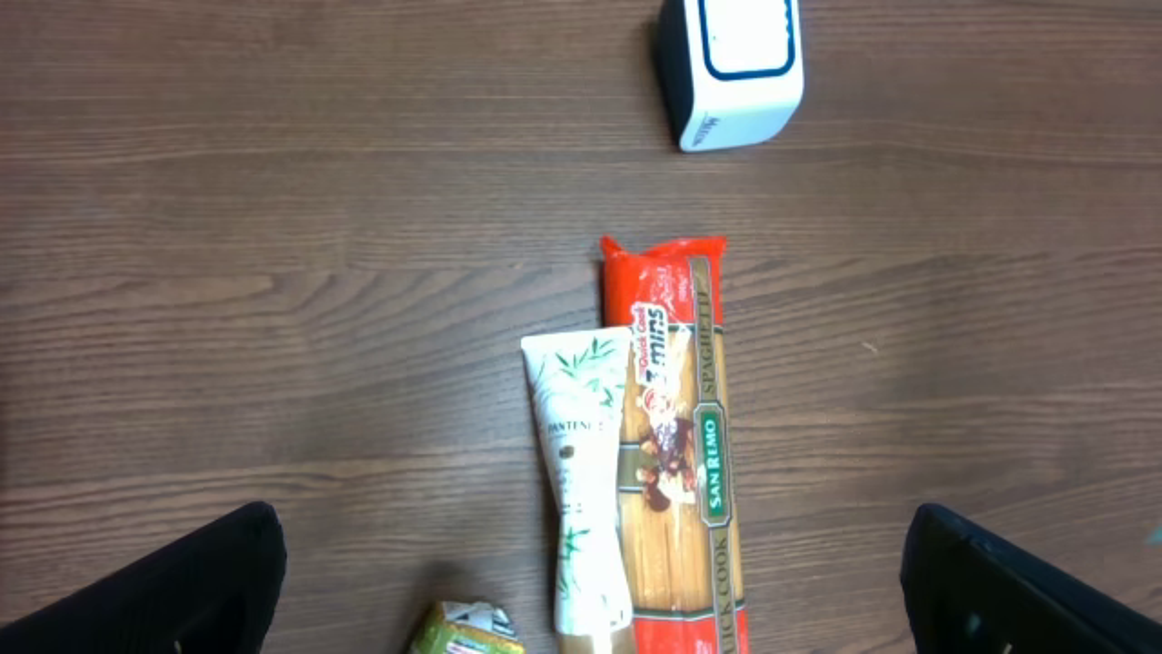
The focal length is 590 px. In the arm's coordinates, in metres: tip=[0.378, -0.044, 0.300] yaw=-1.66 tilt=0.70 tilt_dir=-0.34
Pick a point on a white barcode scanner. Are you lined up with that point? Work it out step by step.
White barcode scanner: at (728, 53)
Spot straight below the gripper: (482, 479)
Error right in the image: about 0.153 m
Error up in the image: about 0.293 m
Image right, in the arm's axes = (cos(yaw), sin(yaw)) = (cos(-1.66), sin(-1.66)) = (-0.089, -0.996)
Image up, in the arm's axes = (-sin(yaw), cos(yaw)) = (0.996, -0.089)
Move = error right * image right + error up * image up = 0.153 * (-0.089, -0.996) + 0.293 * (0.996, -0.089) = (0.278, -0.178) m
Target = tip + move = (0.378, -0.044) + (0.278, -0.178) = (0.656, -0.222) m
Distance to move = sqrt(0.278^2 + (-0.178)^2) = 0.330 m
Lined up (within 0.02 m)? 0.330 >= 0.02, so no
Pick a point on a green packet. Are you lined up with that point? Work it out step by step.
Green packet: at (465, 627)
Spot straight below the gripper: (482, 479)
Error right in the image: about -0.008 m
Error up in the image: about -0.081 m
Image right, in the arm's axes = (cos(yaw), sin(yaw)) = (cos(-1.66), sin(-1.66)) = (-0.089, -0.996)
Image up, in the arm's axes = (-sin(yaw), cos(yaw)) = (0.996, -0.089)
Move = error right * image right + error up * image up = -0.008 * (-0.089, -0.996) + (-0.081) * (0.996, -0.089) = (-0.080, 0.015) m
Target = tip + move = (0.378, -0.044) + (-0.080, 0.015) = (0.298, -0.029) m
Distance to move = sqrt((-0.080)^2 + 0.015^2) = 0.081 m
Lined up (within 0.02 m)? 0.081 >= 0.02, so no
